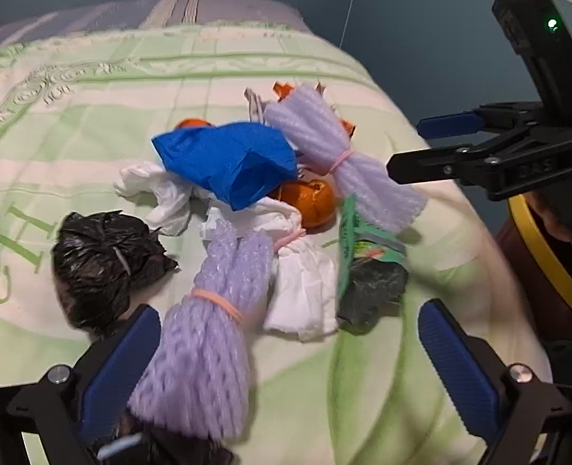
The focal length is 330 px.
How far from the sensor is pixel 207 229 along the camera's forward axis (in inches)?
9.14

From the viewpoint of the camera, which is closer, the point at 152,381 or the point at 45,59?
the point at 152,381

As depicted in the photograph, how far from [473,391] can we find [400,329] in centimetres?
14.0

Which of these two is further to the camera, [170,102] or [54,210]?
[170,102]

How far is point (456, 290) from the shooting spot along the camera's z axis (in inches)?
9.43

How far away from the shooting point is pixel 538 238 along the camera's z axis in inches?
10.46

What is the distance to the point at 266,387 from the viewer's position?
0.567 feet

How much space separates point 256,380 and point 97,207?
20.3 cm

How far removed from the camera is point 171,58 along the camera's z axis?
1.634 ft

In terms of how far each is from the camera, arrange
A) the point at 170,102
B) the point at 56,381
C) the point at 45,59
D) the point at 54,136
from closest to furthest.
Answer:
the point at 56,381 < the point at 54,136 < the point at 170,102 < the point at 45,59

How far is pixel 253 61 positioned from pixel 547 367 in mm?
599

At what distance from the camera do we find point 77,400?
64 millimetres

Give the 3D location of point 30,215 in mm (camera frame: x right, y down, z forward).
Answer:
(-240, -12, 235)

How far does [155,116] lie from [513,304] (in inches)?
17.90

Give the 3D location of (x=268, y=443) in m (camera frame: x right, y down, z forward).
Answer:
(-0.010, 0.116, 0.152)

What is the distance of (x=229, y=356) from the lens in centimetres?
15.3

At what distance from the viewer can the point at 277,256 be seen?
0.239m

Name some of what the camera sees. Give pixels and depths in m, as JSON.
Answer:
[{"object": "green wrapper", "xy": [362, 247], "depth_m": 0.192}, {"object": "black bag ball", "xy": [103, 263], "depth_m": 0.157}, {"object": "blue plastic bag", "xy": [230, 163], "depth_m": 0.208}]
